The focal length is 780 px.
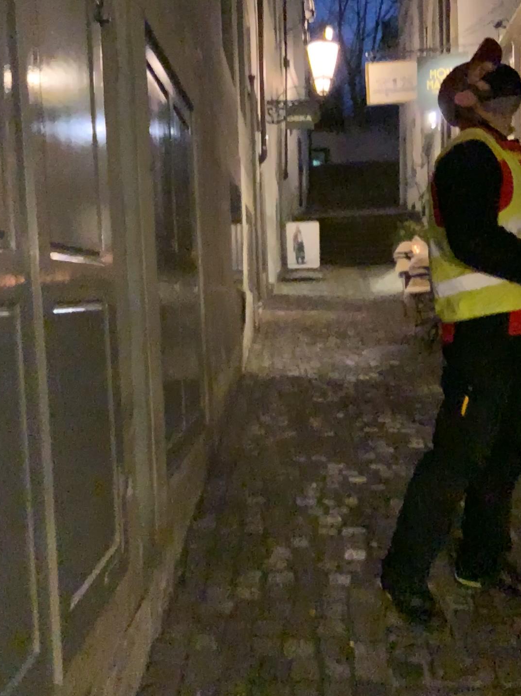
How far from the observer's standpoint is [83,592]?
5.28 feet

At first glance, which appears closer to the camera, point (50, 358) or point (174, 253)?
point (50, 358)

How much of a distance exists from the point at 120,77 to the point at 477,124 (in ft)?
3.51

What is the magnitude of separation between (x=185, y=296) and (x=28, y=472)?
98.3 inches

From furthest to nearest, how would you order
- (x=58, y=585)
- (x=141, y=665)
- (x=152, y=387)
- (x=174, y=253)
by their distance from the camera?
1. (x=174, y=253)
2. (x=152, y=387)
3. (x=141, y=665)
4. (x=58, y=585)

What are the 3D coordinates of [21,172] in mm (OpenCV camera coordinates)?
(-405, -297, 1348)

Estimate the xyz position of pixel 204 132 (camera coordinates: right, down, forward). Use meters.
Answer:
(-0.29, -1.11, 4.06)

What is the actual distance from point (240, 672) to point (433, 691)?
1.70 ft

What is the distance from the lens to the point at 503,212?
7.50ft

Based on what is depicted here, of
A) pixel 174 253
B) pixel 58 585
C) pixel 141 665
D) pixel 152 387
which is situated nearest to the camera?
pixel 58 585

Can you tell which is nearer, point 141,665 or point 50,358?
point 50,358

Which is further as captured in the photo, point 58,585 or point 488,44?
point 488,44

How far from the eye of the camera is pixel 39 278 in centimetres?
142

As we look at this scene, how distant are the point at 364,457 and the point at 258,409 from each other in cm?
97

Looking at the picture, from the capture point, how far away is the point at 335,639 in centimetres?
226

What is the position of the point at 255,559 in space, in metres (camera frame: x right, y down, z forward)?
(-0.02, 0.77, 2.82)

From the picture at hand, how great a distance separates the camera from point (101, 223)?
1845 mm

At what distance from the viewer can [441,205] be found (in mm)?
2229

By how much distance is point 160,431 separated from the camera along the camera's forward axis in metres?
2.54

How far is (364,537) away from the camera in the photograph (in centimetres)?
301

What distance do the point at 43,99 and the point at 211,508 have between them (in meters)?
2.15

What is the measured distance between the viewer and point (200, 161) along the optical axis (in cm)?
395

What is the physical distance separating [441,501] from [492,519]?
312 mm
